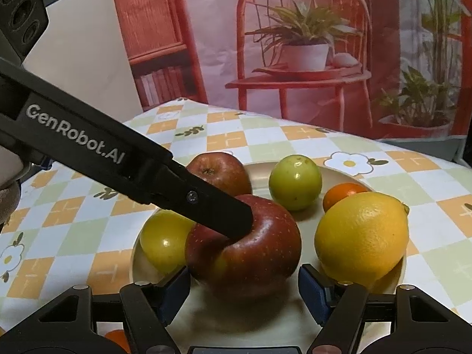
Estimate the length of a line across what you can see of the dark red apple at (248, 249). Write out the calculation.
True span ~ 5.4 cm
Endpoints: (202, 281), (293, 219)
Span in pixels = sqrt((293 - 202)**2 + (281 - 219)**2) = 110 px
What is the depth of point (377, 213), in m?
0.149
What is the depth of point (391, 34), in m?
0.680
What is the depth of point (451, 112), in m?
0.823
